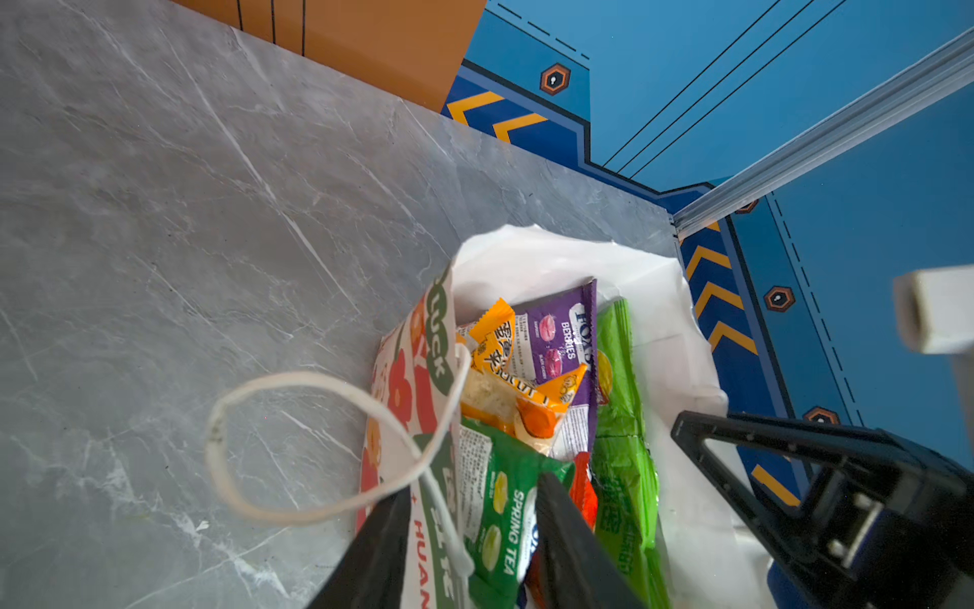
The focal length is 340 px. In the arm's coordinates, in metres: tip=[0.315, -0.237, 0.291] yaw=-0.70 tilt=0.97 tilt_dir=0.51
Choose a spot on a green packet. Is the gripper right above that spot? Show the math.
Green packet: at (624, 470)
Where the gripper would land: (336, 472)
Offset right in the image ≈ 0.136 m
Offset up in the image ≈ 0.002 m
Image right, in the arm's axes = (cos(yaw), sin(yaw)) = (cos(-0.70), sin(-0.70)) = (0.765, -0.644)
Image up, in the arm's axes = (-sin(yaw), cos(yaw)) = (0.644, 0.765)
Move = offset right * image right + offset up * image up = 0.136 * (0.765, -0.644) + 0.002 * (0.644, 0.765) = (0.105, -0.086) m
Target = tip + move = (0.315, -0.237) + (0.105, -0.086) = (0.420, -0.323) m
Distance to move = sqrt(0.105^2 + (-0.086)^2) = 0.136 m
Lined up (within 0.02 m)? 0.136 >= 0.02, so no
